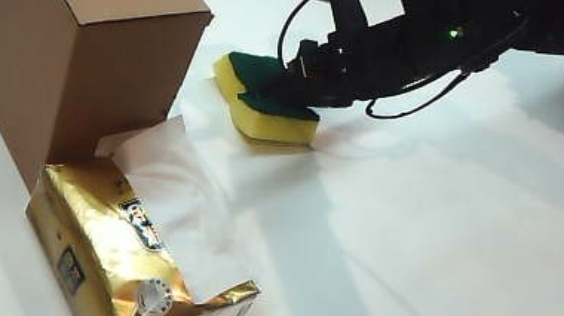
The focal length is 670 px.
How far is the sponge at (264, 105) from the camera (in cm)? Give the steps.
Physical size ≈ 10.2 cm
Endpoints: (228, 54), (292, 143)
Size in the image = √((292 − 228)² + (143 − 54)²) = 110 px
Distance = focal length × physical size / size in the image = 670 × 10.2 / 110 = 62.1 cm
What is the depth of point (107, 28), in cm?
37.7
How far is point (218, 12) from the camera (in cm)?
73.5
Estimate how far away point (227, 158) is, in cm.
59.0
